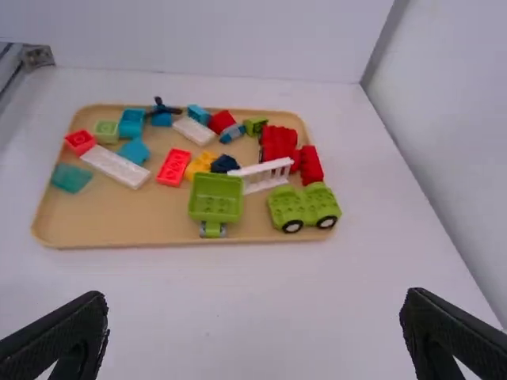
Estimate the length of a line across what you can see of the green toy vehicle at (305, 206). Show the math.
Real span ≈ 9.1 cm
Edges: (270, 211), (337, 202)
Span in pixels = √((337 − 270)² + (211 − 202)²) = 68 px
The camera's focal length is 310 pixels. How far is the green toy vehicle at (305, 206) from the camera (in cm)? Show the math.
Distance = focal length × real span ÷ span in pixels = 310 × 9.1 ÷ 68 = 41.5 cm
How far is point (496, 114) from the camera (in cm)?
40.9
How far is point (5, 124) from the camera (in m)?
0.47
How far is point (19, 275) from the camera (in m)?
0.33
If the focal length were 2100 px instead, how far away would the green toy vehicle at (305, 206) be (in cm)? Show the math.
Distance = focal length × real span ÷ span in pixels = 2100 × 9.1 ÷ 68 = 281.0 cm
